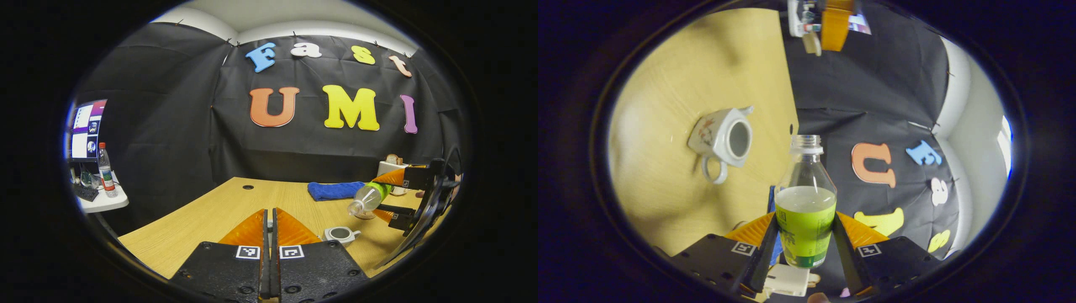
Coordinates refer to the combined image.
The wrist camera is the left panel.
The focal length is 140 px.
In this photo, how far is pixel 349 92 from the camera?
2.043 feet

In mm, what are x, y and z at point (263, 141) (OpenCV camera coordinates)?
(-36, -81, 787)

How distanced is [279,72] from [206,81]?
20.92 inches

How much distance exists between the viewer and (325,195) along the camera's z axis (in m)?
0.483

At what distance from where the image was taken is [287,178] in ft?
2.498

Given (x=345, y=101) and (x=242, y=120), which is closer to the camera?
(x=345, y=101)

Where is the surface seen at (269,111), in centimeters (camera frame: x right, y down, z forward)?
(0.6, -29.7, 78.6)

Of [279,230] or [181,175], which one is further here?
[181,175]

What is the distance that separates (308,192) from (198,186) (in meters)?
0.672

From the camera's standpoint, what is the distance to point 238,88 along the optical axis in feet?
2.715

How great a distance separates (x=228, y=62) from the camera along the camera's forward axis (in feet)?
2.752

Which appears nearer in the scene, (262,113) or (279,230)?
(279,230)

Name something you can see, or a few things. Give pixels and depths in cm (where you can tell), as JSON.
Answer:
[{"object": "white toaster", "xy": [389, 167]}, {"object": "bottle", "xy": [370, 196]}, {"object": "blue cloth", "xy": [334, 189], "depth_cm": 52.8}, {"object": "white teapot", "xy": [341, 234], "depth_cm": 18.8}, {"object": "wooden table", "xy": [201, 219], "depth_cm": 30.2}, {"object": "side table", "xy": [101, 201]}]

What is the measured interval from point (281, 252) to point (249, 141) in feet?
2.539

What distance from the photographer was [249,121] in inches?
32.09

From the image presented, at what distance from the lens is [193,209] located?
34.6 cm

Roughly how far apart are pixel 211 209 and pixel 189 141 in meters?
0.539

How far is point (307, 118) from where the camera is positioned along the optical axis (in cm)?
72.0
